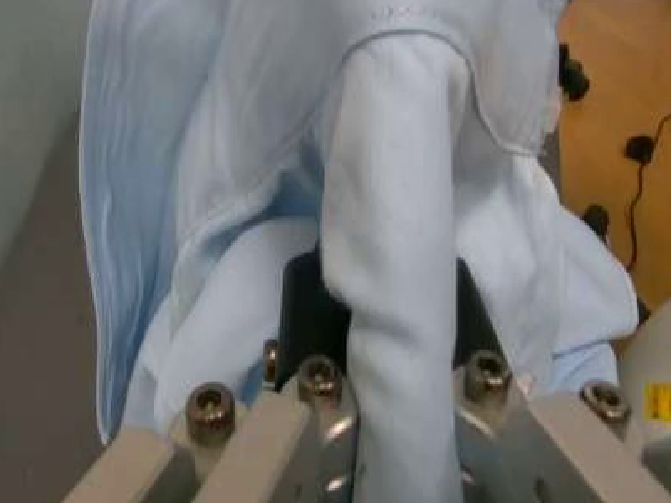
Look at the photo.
1. How far into the scene is the surface at column 668, row 88, counting from the camera? A rough figure will do.
1.24m.
2. How far away does the surface at column 416, row 36 sit from the point where this was shot? A rough figure will do.
0.10m.
3. how far away is the surface at column 339, row 344 from the camera in this shot
A rough figure will do.
0.11m.
